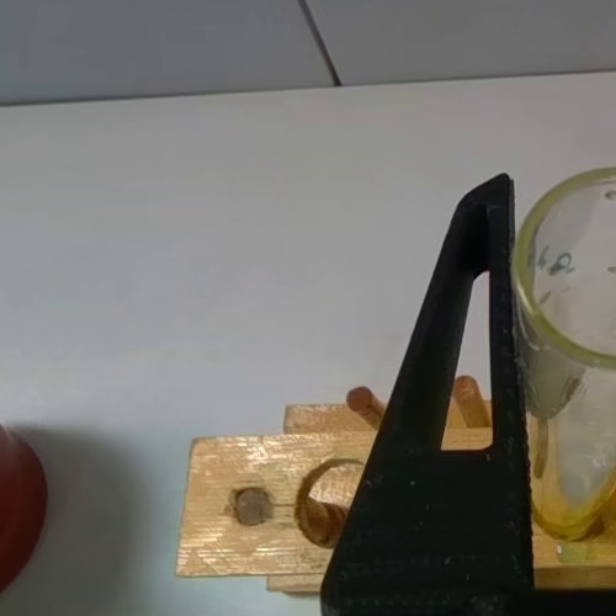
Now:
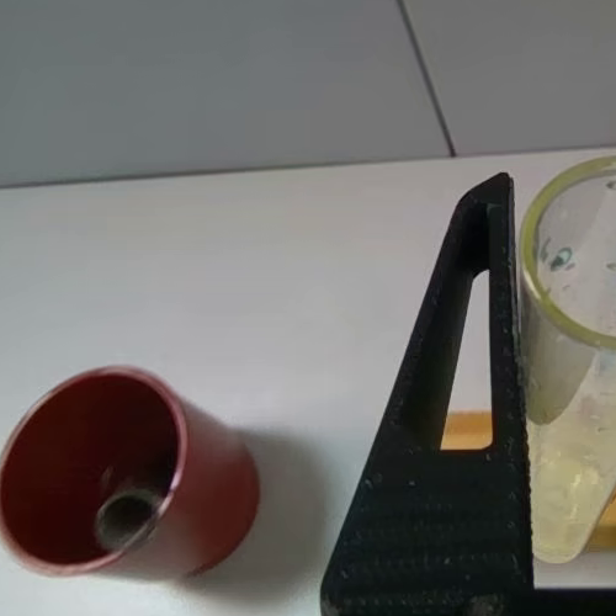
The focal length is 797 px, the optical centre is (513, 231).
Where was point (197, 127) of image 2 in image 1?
[2, 37]
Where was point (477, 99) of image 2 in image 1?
[357, 2]
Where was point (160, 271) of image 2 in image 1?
out of view
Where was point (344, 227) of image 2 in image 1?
[195, 171]
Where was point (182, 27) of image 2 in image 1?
out of view
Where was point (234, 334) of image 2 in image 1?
[41, 303]
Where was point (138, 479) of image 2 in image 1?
out of view
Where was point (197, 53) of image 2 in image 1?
out of view
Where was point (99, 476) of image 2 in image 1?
out of view
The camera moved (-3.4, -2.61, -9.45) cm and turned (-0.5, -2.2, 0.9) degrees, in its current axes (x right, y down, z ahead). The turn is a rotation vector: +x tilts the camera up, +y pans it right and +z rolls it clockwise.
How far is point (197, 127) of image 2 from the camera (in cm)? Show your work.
Same point in image 1: (2, 37)
Lens distortion: small
Corrected for the turn = (2, 37) rotated by (0.5, 2.2, -0.9) degrees = (40, 42)
Shift in x = 40 − 197 = -157 px
Pixels from centre = 40 − 513 = -473 px
Depth = (focal length × move right − pixels from centre × move ahead) ÷ shift = (797 × (-3.4) − (-473) × (-9.45)) ÷ (-157) = (-2709.8 − 4469.85) ÷ (-157) = -7179.65 ÷ (-157) = 45.7 cm
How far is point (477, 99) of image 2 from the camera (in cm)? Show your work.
Same point in image 1: (357, 2)
Lens distortion: small
Corrected for the turn = (357, 2) rotated by (0.5, 2.2, -0.9) degrees = (385, -2)
Shift in y = -2 − 99 = -101 px
Pixels from centre = -2 − 231 = -233 px
Depth = (focal length × move down − pixels from centre × move ahead) ÷ shift = (797 × (-2.61) − (-233) × (-9.45)) ÷ (-101) = (-2080.17 − 2201.85) ÷ (-101) = -4282.02 ÷ (-101) = 42.4 cm
